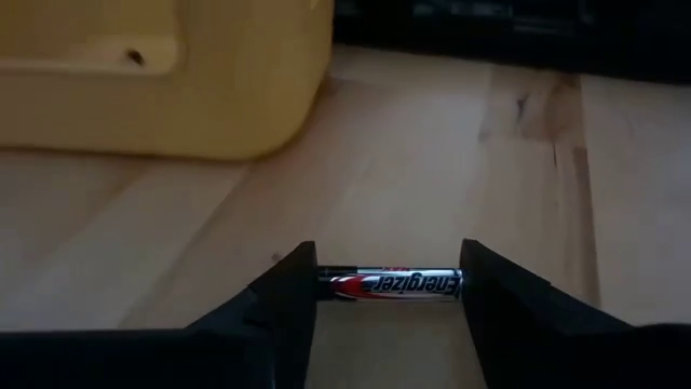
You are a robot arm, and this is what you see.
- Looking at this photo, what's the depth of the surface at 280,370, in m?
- Approximately 0.066 m.
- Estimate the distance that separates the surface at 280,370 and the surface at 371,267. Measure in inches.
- About 1.8 in, straight-line.
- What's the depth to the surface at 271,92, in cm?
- The depth is 14.1 cm.
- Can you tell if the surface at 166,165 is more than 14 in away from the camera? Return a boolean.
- False
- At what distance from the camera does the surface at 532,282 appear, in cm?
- The camera is 7.5 cm from the surface at 532,282.
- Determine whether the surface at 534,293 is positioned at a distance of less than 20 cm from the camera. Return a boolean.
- True
